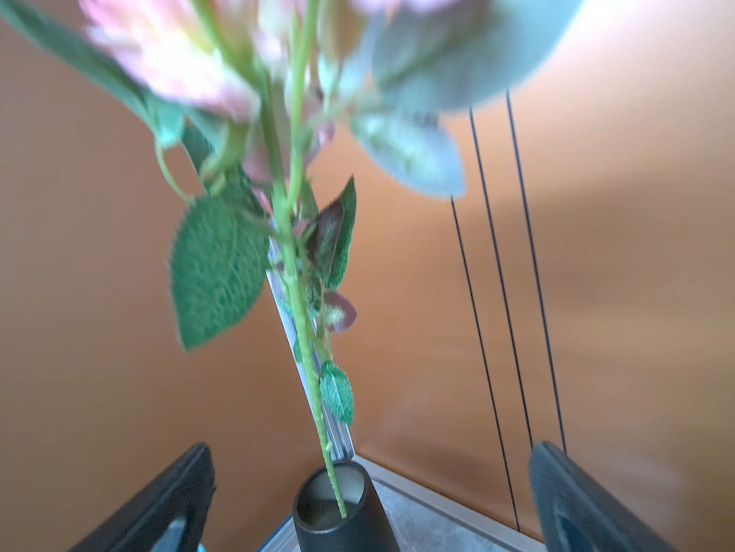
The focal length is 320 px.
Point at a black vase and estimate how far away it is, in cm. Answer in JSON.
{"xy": [353, 543], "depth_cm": 24.8}
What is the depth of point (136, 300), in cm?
43.8
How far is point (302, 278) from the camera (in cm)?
14.3
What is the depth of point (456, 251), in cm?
36.8
